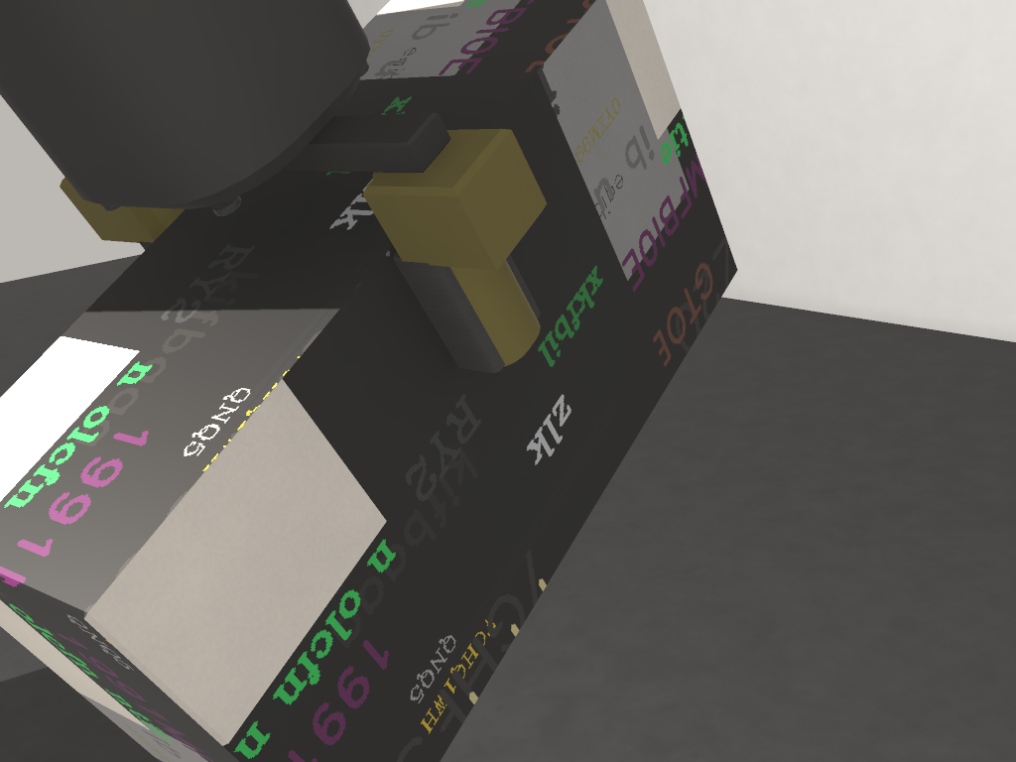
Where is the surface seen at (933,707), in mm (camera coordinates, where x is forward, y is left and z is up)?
(1524, -555, -427)

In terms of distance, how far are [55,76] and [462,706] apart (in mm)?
140

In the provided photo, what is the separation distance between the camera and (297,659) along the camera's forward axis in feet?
0.654

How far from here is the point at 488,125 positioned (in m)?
0.222

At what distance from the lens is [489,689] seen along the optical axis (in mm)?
1687

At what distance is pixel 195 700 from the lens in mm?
184

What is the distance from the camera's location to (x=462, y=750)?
1.561 m

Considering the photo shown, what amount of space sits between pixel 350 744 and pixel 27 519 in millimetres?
70

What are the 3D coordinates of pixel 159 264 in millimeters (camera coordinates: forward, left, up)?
(235, 70, 23)

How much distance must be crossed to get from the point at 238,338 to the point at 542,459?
0.074 meters

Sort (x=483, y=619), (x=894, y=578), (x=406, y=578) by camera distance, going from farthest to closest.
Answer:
(x=894, y=578)
(x=483, y=619)
(x=406, y=578)

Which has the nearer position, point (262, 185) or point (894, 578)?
point (262, 185)

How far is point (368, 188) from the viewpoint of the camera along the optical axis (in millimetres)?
193

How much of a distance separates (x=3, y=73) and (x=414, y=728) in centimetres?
13.8

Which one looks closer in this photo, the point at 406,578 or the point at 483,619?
the point at 406,578

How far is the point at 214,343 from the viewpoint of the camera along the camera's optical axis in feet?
0.672

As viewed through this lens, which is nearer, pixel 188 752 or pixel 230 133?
pixel 230 133

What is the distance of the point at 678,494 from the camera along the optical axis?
2208mm

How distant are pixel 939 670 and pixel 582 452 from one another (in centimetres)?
150.5

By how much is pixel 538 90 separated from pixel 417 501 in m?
0.084

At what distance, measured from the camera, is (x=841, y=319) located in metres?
3.060

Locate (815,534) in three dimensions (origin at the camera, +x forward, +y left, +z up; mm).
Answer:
(1998, -526, -262)

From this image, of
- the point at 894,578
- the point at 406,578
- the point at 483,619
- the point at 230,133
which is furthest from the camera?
the point at 894,578
